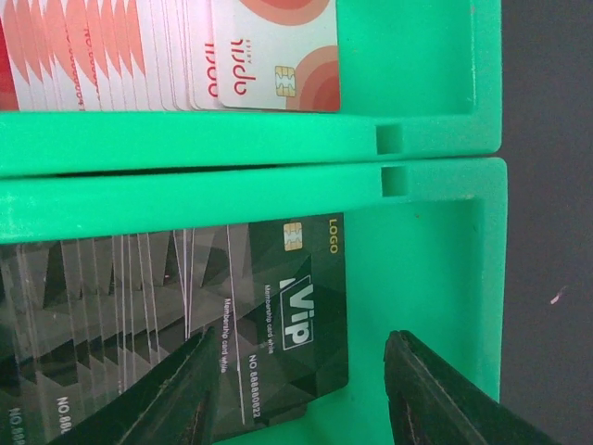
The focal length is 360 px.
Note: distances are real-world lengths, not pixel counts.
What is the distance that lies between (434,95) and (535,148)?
0.477ft

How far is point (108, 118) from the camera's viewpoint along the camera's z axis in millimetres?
63

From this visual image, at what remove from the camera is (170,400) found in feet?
0.21

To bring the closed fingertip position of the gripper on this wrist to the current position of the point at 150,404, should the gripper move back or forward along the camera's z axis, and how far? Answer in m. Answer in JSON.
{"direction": "back", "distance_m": 0.037}

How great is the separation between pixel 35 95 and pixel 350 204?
0.10 meters

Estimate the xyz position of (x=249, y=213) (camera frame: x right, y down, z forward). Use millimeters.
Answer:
(-9, -2, 73)

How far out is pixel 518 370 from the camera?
0.22 meters

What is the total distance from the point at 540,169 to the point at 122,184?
0.747 feet

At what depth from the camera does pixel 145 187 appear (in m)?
0.07

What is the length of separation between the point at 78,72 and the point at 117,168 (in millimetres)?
74

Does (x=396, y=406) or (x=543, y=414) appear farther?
(x=543, y=414)

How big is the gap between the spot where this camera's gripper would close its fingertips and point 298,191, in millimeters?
45

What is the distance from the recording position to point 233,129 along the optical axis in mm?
71

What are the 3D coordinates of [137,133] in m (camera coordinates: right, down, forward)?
(-0.028, -0.016, 0.065)

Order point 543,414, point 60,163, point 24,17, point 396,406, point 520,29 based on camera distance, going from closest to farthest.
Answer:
point 60,163
point 396,406
point 24,17
point 520,29
point 543,414

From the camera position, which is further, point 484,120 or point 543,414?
point 543,414

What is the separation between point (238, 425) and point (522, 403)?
18.4 centimetres

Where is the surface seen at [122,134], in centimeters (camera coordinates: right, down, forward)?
(-3.0, -1.6, 6.4)

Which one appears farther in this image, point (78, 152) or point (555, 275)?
point (555, 275)

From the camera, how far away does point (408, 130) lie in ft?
0.28

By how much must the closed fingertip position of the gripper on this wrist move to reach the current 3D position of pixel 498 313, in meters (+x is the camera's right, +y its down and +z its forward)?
(0.052, -0.009, 0.001)

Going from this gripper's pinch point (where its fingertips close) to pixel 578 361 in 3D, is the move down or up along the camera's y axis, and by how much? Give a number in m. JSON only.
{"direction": "down", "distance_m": 0.057}

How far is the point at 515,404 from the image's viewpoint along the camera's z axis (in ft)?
0.72

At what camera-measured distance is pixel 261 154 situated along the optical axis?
0.07 metres

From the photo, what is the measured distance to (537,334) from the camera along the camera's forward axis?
0.22 m

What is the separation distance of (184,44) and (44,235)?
0.09 m

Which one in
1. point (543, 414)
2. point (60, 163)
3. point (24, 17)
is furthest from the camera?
point (543, 414)
